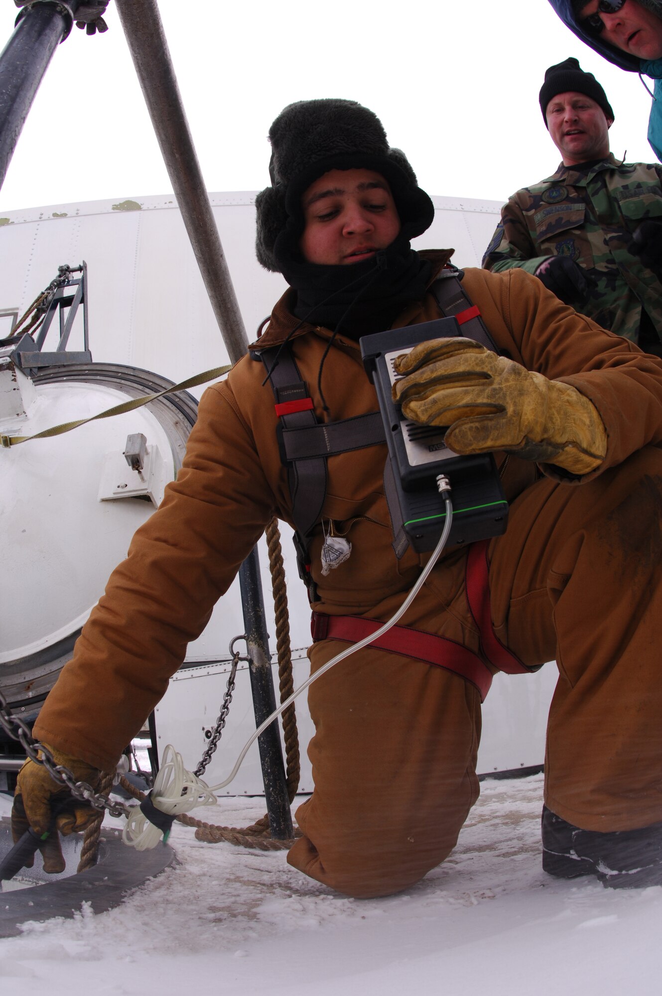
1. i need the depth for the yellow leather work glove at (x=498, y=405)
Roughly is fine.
It's 91cm away.
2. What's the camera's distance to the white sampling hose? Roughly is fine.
Close to 108cm.
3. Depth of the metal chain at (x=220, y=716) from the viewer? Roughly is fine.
Somewhere near 146cm.
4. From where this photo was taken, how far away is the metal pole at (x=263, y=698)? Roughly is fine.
153cm, roughly.
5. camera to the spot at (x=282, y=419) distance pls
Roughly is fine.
I'd say 120cm.
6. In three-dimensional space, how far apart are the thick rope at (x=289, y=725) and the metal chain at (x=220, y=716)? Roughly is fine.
12cm or so.
